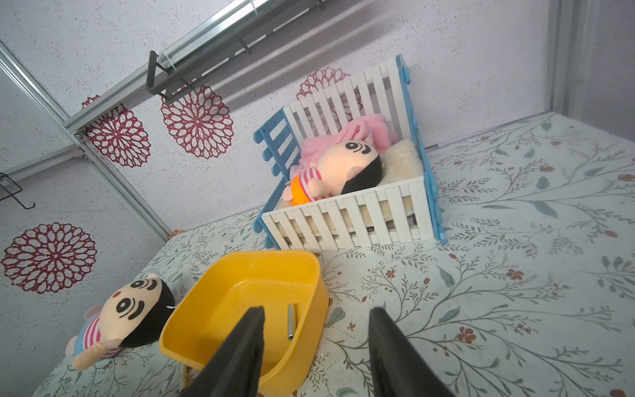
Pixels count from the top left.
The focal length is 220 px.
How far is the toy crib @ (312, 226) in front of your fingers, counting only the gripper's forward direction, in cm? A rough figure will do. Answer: 26cm
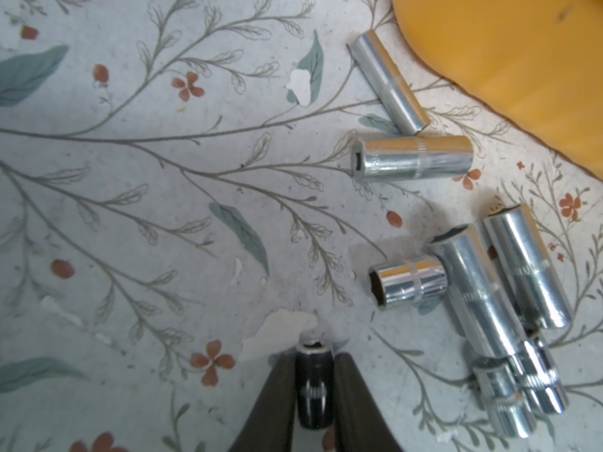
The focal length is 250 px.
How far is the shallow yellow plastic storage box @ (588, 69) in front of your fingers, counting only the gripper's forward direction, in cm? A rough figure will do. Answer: 3cm
